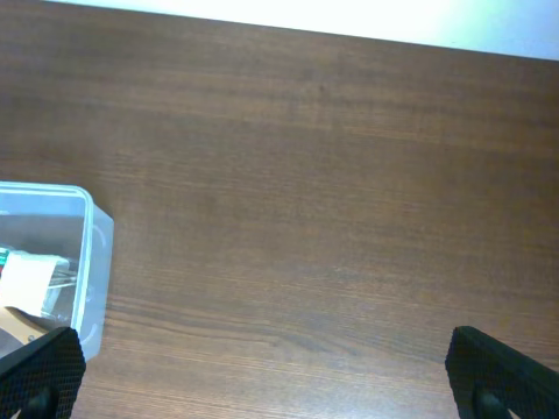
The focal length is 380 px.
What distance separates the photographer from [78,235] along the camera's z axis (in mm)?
444

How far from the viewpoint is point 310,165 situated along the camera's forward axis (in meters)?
0.492

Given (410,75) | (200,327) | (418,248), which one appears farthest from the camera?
(410,75)

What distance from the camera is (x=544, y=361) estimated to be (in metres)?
0.461

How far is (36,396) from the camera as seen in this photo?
7.6cm

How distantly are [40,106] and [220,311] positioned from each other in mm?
359

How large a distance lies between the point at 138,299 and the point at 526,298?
47.1 centimetres

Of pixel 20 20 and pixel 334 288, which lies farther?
pixel 20 20

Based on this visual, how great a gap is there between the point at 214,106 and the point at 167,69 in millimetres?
87

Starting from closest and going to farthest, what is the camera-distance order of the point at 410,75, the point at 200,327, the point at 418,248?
the point at 200,327
the point at 418,248
the point at 410,75

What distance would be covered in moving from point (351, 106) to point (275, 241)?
21.2 centimetres

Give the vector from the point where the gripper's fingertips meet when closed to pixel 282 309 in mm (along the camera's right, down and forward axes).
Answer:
(8, 83, 354)

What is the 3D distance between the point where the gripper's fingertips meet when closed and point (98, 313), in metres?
0.373

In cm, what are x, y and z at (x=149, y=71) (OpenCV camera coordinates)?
(-17.8, -18.8, 50.5)

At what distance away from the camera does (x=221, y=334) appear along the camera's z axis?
43.6 centimetres

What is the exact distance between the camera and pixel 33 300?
0.393 m

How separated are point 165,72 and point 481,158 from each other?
0.440 metres

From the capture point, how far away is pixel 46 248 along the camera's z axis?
43.9cm

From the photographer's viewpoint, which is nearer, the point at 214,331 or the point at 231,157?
the point at 214,331

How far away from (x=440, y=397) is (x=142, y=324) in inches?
13.93

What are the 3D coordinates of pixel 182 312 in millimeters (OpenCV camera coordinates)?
(-114, 121, 438)

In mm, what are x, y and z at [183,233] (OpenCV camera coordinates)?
(-118, 29, 459)

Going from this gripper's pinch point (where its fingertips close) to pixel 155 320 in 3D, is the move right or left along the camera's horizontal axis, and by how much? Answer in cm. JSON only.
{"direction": "left", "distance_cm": 14.0}

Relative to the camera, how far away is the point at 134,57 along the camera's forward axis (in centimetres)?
50.9

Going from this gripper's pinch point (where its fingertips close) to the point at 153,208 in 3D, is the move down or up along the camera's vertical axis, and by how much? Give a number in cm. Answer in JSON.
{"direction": "up", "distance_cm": 3.5}

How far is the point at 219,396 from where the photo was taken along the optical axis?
1.381 ft

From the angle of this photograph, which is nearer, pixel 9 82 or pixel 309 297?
pixel 309 297
